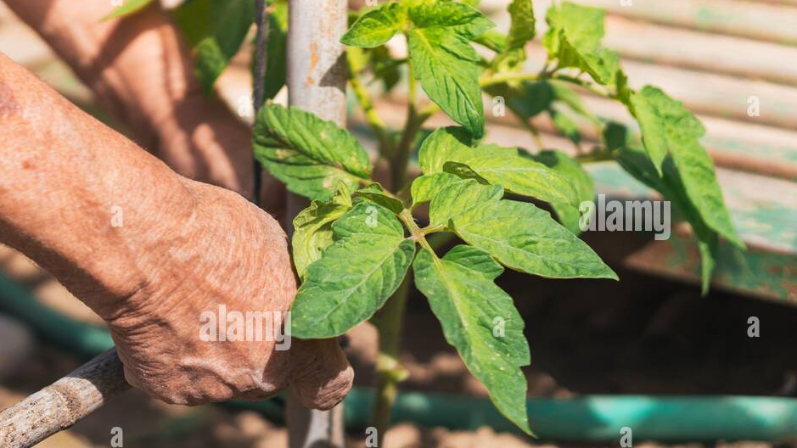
Depth check: which is nearer the camera, the green leaf at pixel (510, 229) or the spot at (63, 10)? Format: JSON
=> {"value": "green leaf at pixel (510, 229)"}
Give me the range from the camera to the plant stem at pixel (385, 378). Answer in inches. Format: JSON
=> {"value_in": 41.6}
Work out how far the spot at (305, 130) is from the camera's viewpoint. Answer in inches. Format: JSON
=> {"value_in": 35.3}
Distance, the green leaf at pixel (510, 229) to the plant stem at pixel (385, 378) in inches? Format: JSON
=> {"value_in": 9.7}
Estimate how far the spot at (378, 252) lies from the spot at (213, 242) in the physical scene. Answer in inches. Format: JSON
=> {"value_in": 3.8}
Tell me how far into the scene the spot at (213, 242) sits, measured from the camera. Answer in inches. Format: JSON
=> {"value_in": 34.3}
For this image, determine the depth of the spot at (378, 252). Answer in inches. Format: JSON
=> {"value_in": 32.3}
Distance of the spot at (63, 10) relative to the spot at (305, 130) in inches? Format: JSON
=> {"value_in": 9.7}
